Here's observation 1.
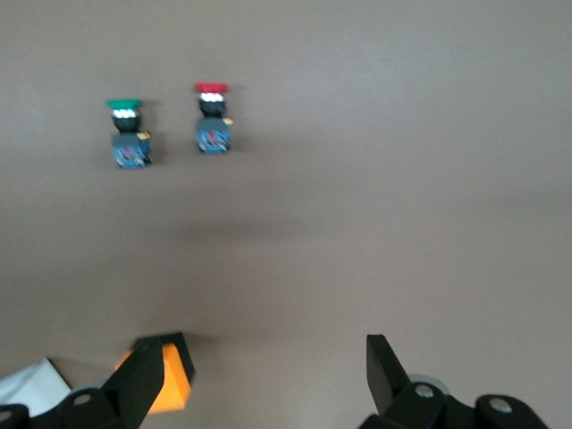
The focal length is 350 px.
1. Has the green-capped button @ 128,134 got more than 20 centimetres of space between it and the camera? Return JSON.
{"estimate": true}
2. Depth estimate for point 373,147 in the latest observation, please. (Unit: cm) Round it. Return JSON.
{"estimate_cm": 43}
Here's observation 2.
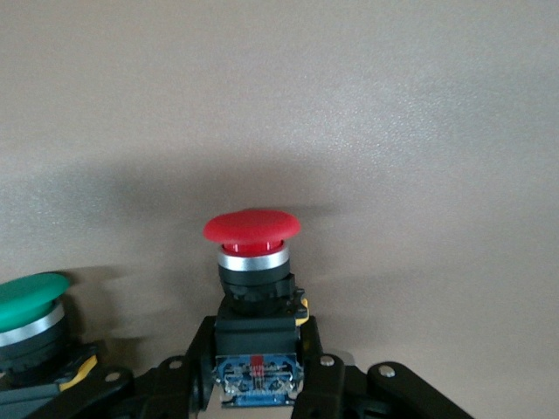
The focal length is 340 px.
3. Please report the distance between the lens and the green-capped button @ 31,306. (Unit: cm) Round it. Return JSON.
{"estimate_cm": 14}
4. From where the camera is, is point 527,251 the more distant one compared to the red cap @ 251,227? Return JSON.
{"estimate": true}
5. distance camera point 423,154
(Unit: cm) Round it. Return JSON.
{"estimate_cm": 15}
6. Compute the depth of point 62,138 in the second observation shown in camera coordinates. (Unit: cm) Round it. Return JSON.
{"estimate_cm": 15}
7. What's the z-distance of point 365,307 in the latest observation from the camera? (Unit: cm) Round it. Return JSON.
{"estimate_cm": 16}
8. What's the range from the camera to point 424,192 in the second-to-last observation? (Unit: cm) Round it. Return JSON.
{"estimate_cm": 44}
